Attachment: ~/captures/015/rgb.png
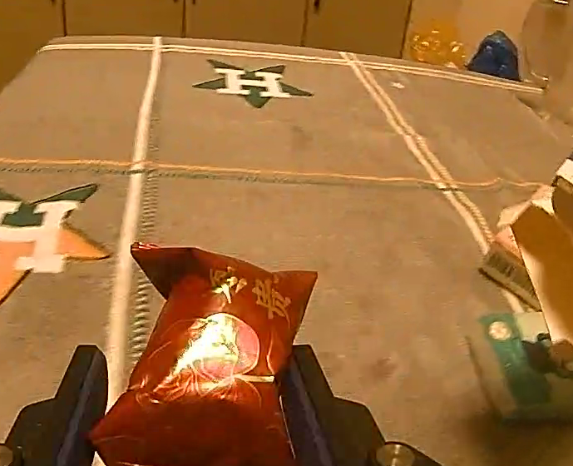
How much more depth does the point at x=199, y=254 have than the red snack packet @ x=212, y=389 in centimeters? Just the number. 2.2
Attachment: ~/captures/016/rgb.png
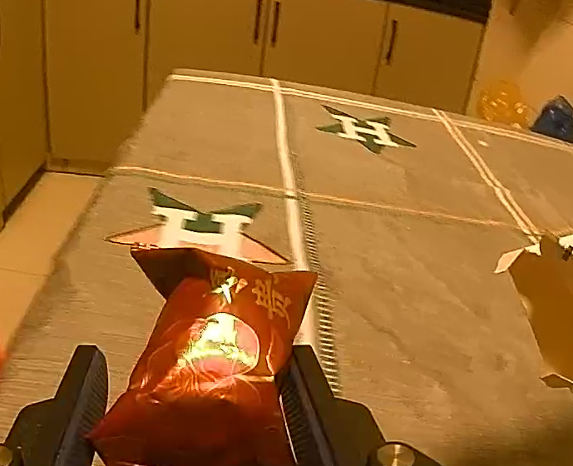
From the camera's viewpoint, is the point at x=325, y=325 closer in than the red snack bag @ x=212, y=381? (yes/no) no
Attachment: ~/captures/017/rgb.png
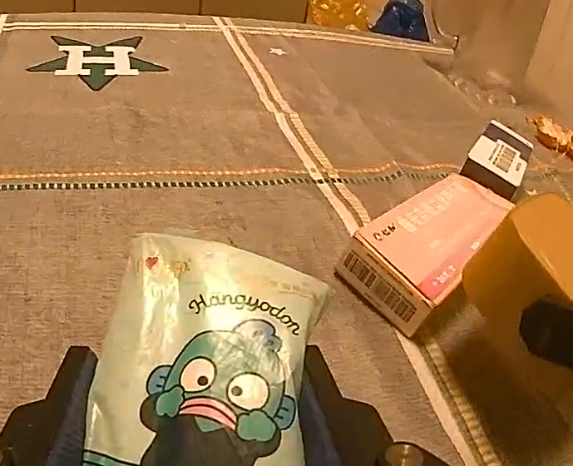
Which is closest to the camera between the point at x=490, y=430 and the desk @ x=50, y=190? point at x=490, y=430
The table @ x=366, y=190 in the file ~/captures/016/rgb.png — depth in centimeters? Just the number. 40.0
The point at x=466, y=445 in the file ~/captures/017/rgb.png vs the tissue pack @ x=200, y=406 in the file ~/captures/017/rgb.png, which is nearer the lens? tissue pack @ x=200, y=406 in the file ~/captures/017/rgb.png
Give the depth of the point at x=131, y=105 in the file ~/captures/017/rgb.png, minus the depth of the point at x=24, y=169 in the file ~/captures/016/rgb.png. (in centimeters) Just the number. -115.3
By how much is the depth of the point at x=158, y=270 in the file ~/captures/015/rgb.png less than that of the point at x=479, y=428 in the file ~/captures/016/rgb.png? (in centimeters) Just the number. 9.1
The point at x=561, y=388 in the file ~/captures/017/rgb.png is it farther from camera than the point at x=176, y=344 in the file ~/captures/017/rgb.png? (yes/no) yes
